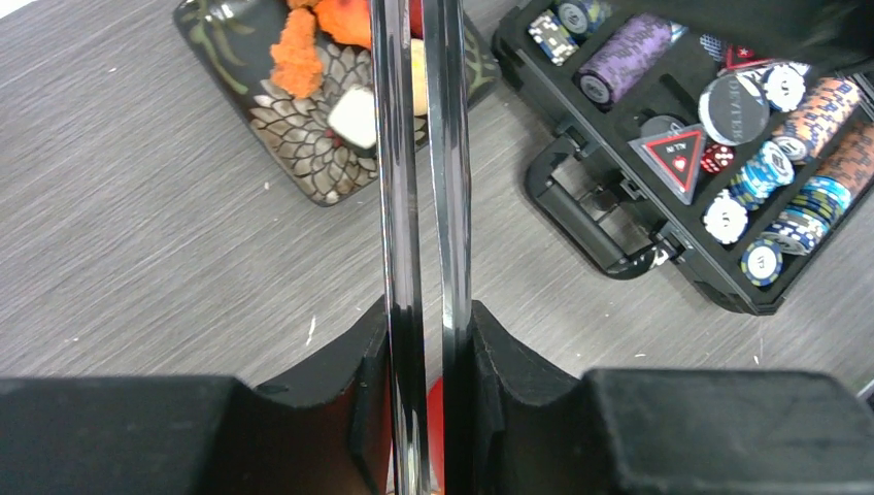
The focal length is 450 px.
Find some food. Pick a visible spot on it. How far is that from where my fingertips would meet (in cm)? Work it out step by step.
Where the fingertips would meet: pixel (429, 304), depth ≈ 14.9 cm
Food: pixel (296, 76), depth ≈ 32.7 cm
Ahead = object depth − fingertip depth = 32.7 − 14.9 = 17.8 cm
Right of the fingertips ≈ -10.1 cm
Down from the fingertips ≈ -14.6 cm
Distance = √(ahead² + right² + down²) = √(17.8² + (-10.1)² + (-14.6)²) = 25.1 cm
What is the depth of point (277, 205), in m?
0.363
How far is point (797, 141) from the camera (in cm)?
37.1
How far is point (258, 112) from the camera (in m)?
0.343
